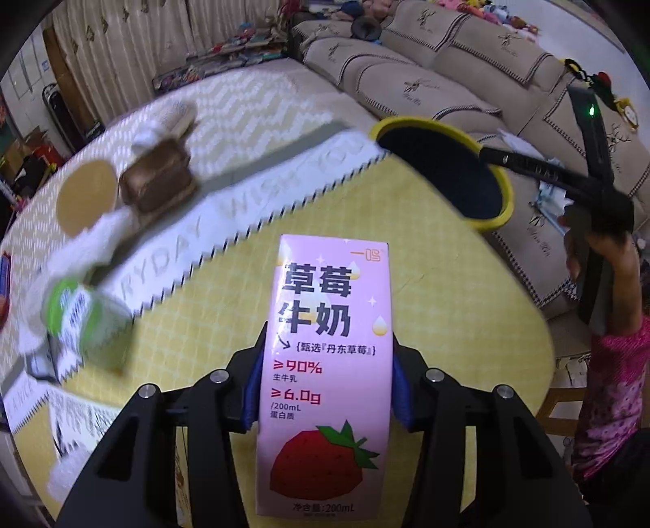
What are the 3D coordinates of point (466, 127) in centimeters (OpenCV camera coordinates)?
(56.6, -55.4, 75.2)

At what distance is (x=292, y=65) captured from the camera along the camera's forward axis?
1.55 m

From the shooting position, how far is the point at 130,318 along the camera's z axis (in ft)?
0.45

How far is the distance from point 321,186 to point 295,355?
14.6 cm

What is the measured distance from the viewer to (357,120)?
3.662 feet

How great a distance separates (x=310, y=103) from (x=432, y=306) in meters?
0.25

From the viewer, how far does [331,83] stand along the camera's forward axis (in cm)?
135.0

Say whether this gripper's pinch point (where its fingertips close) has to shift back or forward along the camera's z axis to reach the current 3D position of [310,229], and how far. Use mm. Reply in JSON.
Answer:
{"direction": "forward", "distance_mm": 45}

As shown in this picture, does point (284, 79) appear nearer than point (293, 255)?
No

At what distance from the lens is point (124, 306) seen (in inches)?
5.54

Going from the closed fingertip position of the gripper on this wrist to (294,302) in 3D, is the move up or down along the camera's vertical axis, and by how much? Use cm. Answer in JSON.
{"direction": "up", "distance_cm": 2.2}

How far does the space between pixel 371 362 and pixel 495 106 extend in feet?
4.89

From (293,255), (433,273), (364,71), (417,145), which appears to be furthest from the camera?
(364,71)

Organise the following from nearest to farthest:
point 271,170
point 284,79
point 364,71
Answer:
point 271,170 < point 284,79 < point 364,71

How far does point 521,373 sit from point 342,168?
226 millimetres

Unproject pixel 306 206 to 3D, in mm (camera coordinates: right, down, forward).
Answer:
(-13, -47, 184)

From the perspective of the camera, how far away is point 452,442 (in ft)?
0.15

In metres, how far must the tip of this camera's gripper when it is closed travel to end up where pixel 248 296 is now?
0.05

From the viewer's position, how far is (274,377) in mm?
81

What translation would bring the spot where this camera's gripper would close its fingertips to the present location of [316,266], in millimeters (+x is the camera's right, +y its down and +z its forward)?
(-3, -36, -30)

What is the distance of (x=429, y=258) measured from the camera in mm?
171

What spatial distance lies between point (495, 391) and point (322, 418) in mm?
60

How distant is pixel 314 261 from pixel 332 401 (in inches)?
2.17

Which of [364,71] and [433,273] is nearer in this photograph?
[433,273]

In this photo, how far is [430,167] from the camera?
1.336 ft

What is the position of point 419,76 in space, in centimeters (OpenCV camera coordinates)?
(47.0, -94.2, 89.4)
